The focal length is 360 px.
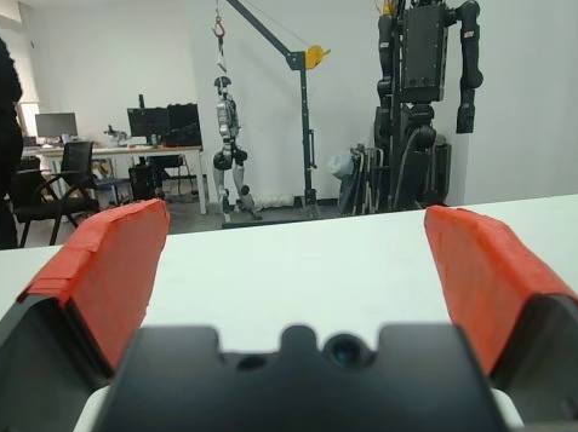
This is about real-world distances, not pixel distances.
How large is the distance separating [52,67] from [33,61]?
0.803 feet

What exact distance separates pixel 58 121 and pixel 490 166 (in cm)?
430.8

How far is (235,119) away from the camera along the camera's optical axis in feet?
11.482

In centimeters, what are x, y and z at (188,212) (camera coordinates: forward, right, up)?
(416.6, -113.5, 3.8)

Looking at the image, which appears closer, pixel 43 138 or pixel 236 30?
pixel 236 30

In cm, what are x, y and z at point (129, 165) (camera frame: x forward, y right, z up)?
(429.6, -183.4, 57.9)

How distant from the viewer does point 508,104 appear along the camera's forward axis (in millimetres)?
2509

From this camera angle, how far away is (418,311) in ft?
1.178

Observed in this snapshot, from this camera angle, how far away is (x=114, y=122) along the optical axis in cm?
460.4

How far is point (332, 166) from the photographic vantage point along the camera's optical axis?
3463mm

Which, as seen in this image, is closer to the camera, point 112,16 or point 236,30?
point 236,30

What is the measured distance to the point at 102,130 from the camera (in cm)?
463.0

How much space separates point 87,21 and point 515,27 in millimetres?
4284

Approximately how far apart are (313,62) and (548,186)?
2.168 metres

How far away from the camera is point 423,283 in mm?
421

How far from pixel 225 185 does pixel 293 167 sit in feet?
2.279

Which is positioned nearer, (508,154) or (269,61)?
(508,154)

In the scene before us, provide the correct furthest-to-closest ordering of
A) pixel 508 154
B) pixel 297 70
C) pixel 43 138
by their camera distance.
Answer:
pixel 43 138, pixel 297 70, pixel 508 154

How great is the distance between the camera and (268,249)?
0.554 metres

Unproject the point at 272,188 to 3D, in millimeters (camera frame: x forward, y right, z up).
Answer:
(3709, -169, 279)

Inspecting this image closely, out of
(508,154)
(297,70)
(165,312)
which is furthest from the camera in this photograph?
(297,70)

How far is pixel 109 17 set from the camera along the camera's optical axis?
14.076 ft

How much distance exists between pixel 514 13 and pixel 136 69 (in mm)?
3826
